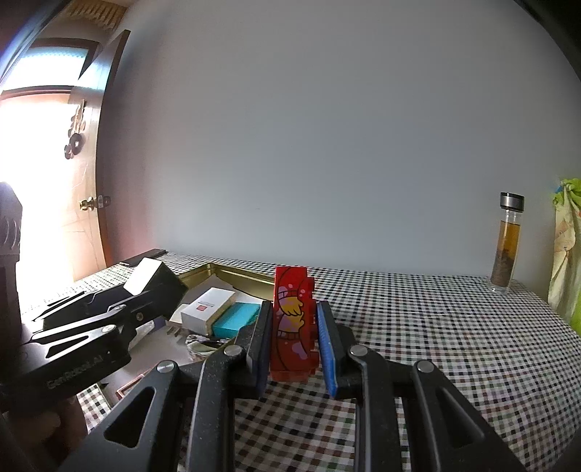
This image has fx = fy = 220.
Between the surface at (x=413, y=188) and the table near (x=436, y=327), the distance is 305 millimeters.
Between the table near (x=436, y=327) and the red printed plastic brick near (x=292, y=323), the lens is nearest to the red printed plastic brick.
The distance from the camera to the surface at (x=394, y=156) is 427 millimeters.
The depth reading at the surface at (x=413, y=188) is 432 millimeters.
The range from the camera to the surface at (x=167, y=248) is 714 millimeters.
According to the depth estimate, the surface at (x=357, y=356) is 75 millimeters from the camera.
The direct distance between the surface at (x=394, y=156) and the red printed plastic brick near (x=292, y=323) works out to 459 millimeters.
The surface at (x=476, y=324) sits 251 millimeters from the camera.
